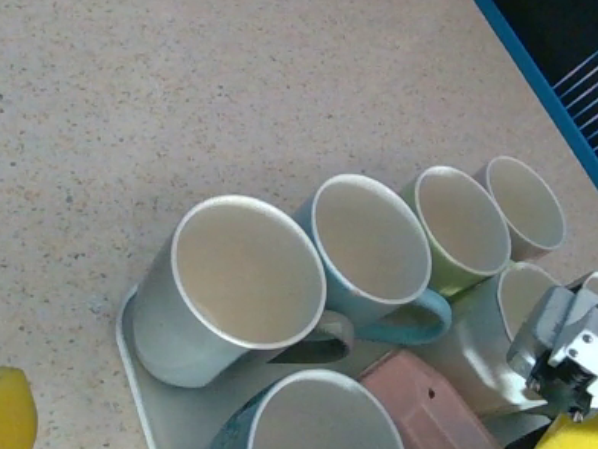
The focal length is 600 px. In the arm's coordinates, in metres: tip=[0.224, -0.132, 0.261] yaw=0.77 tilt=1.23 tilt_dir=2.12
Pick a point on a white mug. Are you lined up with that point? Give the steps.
White mug: at (234, 286)
Going straight down, the gripper lands: below the picture
Gap right in the picture ≈ 0.055 m
Gap up in the picture ≈ 0.129 m
Picture right, in the arm's axes = (cos(yaw), sin(yaw)) = (cos(0.77), sin(0.77)) = (0.718, 0.696)
Picture up, in the arm's axes = (-sin(yaw), cos(yaw)) = (-0.696, 0.718)
Move = gap right × picture right + gap up × picture up = 0.055 × (0.718, 0.696) + 0.129 × (-0.696, 0.718) = (-0.050, 0.131) m
New position = tip + move = (0.224, -0.132) + (-0.050, 0.131) = (0.174, -0.001) m
Distance to move = √((-0.050)² + 0.131²) = 0.140 m
Lined up (within 0.02 m)? 0.140 ≥ 0.02, so no
